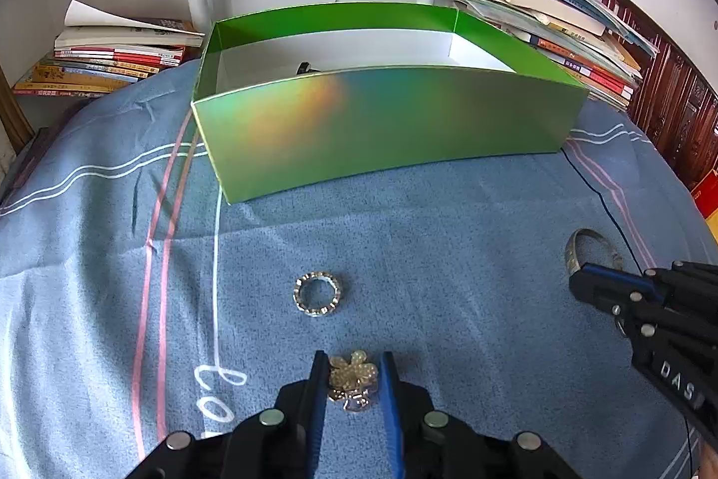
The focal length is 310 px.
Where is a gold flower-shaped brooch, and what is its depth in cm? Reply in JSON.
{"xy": [353, 378], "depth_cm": 11.8}
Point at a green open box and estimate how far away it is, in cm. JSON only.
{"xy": [382, 136], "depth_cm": 15.8}
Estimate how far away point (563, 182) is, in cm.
19.3
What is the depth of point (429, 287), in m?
0.148
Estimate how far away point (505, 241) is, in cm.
16.3
